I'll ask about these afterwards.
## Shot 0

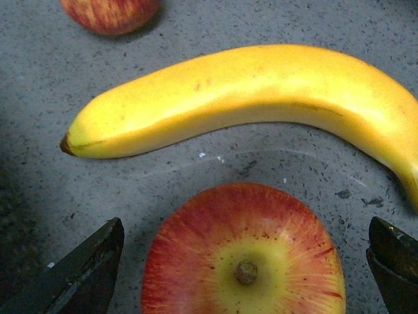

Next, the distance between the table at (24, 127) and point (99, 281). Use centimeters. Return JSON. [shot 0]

{"result_cm": 13.8}

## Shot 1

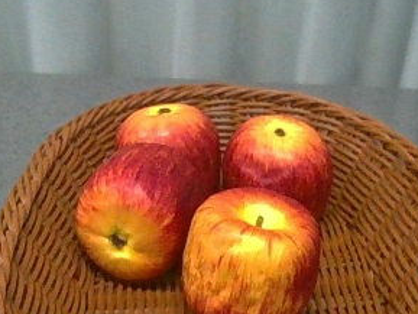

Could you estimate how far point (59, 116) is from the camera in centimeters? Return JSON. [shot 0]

{"result_cm": 18.1}

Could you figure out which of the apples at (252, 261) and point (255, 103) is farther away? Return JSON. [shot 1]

{"result": "point (255, 103)"}

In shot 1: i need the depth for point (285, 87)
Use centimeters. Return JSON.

{"result_cm": 67.0}

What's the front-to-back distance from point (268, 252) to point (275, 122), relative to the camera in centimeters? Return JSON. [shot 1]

{"result_cm": 10.8}

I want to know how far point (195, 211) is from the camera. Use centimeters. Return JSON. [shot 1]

{"result_cm": 28.5}

